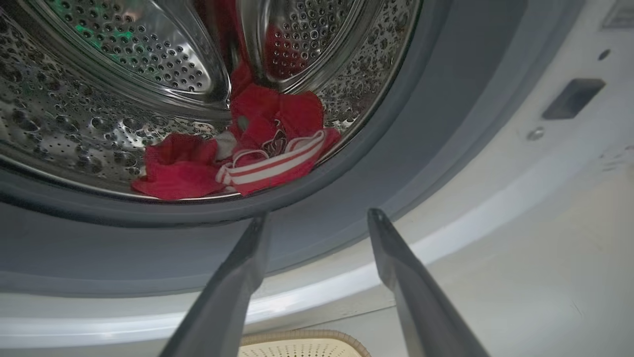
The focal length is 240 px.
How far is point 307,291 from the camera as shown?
0.21m

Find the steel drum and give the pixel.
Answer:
(98, 99)

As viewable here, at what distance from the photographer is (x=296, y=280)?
20.7 cm

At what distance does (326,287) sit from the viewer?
21.0 cm

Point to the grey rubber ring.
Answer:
(346, 198)
